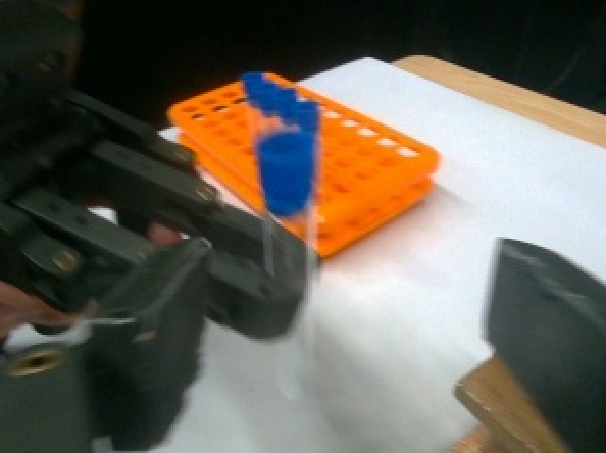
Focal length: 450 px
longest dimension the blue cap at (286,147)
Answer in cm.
2.2 cm
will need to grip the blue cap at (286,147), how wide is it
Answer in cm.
1.3 cm
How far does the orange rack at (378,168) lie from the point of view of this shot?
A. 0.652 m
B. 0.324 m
B
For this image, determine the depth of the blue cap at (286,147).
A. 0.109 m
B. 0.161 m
A
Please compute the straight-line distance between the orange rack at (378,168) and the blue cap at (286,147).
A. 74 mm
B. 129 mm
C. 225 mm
C
